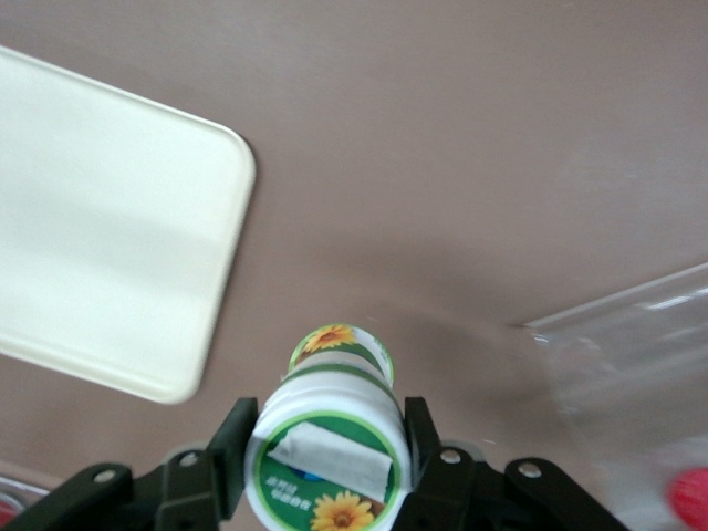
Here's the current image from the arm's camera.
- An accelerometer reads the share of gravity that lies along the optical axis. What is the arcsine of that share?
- 76 degrees
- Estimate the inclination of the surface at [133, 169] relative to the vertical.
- 90 degrees
